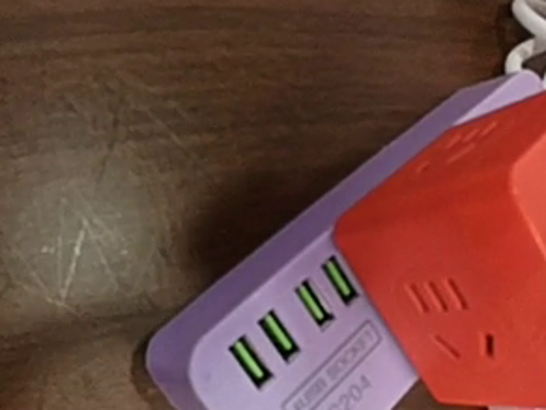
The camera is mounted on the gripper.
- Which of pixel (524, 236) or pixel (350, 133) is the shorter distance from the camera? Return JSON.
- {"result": "pixel (524, 236)"}
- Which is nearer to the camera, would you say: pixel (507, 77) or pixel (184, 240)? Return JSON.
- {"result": "pixel (184, 240)"}
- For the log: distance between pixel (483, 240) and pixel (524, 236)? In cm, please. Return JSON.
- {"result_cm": 0.9}
